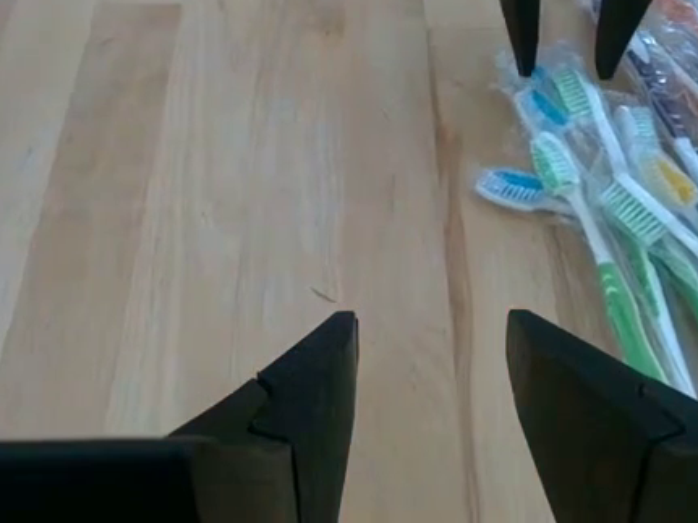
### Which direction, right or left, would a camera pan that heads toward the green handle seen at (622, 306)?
right

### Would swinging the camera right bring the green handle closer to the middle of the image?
yes

